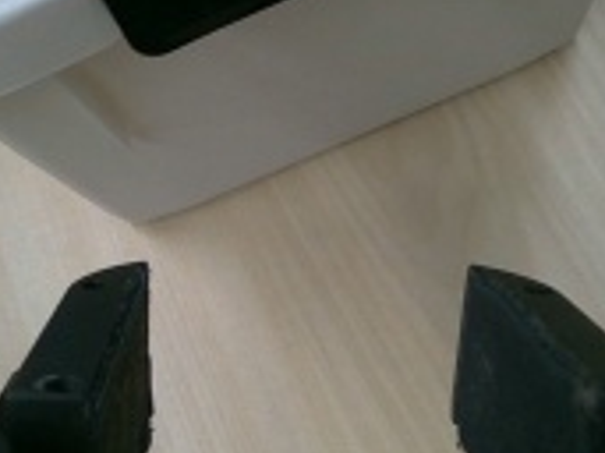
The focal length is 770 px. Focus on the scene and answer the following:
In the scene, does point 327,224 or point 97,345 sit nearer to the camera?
point 97,345

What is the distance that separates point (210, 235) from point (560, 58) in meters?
0.120

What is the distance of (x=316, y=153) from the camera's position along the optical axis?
0.239 m

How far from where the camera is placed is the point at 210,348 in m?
0.233

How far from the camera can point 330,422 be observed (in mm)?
223

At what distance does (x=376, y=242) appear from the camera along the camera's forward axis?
23.6cm

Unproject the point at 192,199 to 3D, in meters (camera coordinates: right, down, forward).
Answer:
(-0.034, -0.008, 0.235)

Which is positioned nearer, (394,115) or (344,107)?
(344,107)

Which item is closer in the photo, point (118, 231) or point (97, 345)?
point (97, 345)

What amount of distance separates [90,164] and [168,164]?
0.078ft

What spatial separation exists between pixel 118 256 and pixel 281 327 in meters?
0.059

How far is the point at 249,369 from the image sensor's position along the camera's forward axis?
0.230 m

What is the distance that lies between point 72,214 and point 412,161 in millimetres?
112

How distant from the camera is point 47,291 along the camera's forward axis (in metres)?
0.245

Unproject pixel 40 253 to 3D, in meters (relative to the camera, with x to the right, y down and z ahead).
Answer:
(-0.088, 0.009, 0.249)

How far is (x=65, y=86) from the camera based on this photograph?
0.150 m

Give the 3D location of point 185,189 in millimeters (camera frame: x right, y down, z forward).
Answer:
(-35, -11, 226)

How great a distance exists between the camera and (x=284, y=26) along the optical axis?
164 mm

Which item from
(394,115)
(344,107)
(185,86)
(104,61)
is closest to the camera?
(104,61)

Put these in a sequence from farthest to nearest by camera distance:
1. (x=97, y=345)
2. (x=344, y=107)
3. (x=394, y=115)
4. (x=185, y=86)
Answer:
(x=394, y=115), (x=344, y=107), (x=185, y=86), (x=97, y=345)

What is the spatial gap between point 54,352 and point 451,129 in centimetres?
18.4

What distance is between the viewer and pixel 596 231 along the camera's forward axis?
22.9cm

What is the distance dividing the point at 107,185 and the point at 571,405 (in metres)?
0.153
